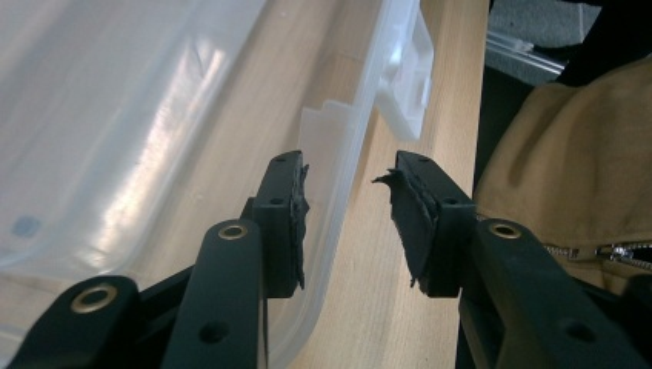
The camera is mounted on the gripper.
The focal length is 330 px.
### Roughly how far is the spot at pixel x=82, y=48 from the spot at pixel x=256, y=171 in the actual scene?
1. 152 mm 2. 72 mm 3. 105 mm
1

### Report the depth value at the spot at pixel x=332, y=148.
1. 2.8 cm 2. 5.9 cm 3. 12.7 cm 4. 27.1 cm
3

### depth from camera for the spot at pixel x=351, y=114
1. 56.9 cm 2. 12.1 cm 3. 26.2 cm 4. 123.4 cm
2

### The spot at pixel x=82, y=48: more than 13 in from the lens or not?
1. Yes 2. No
2

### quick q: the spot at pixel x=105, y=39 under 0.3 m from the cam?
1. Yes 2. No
1

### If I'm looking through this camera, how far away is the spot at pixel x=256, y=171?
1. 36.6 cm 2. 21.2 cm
2

